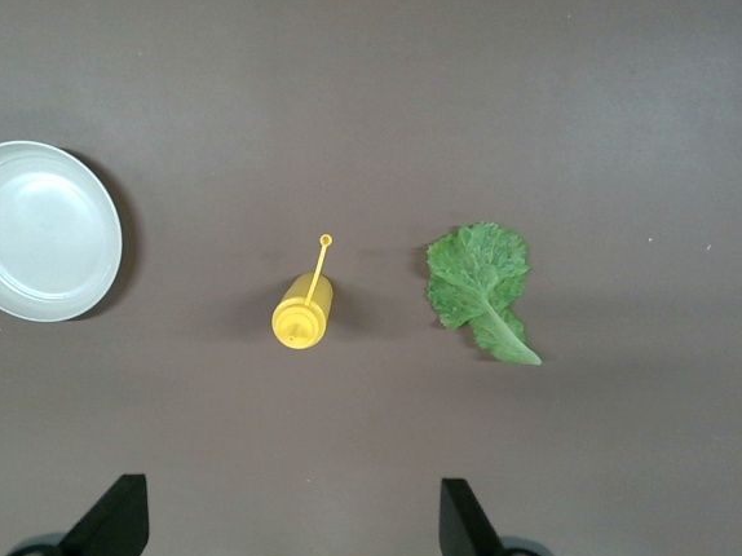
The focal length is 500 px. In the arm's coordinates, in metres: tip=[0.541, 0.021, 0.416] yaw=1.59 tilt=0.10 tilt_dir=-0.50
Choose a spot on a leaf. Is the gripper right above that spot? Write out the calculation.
Leaf: pixel (482, 283)
Going straight down, the gripper lands at: (336, 286)
Offset right in the image ≈ 0.159 m
Offset up in the image ≈ 0.006 m
Image right, in the arm's axes = (cos(yaw), sin(yaw)) = (cos(1.59), sin(1.59)) = (-0.019, 1.000)
Image up, in the arm's axes = (-sin(yaw), cos(yaw)) = (-1.000, -0.019)
Move = offset right · image right + offset up · image up = 0.159 · (-0.019, 1.000) + 0.006 · (-1.000, -0.019) = (-0.009, 0.159) m
Goal = tip + move = (0.541, 0.021) + (-0.009, 0.159) = (0.532, 0.180) m
Length of the move = √((-0.009)² + 0.159²) = 0.159 m
Lined up (within 0.02 m)? 0.159 ≥ 0.02, so no
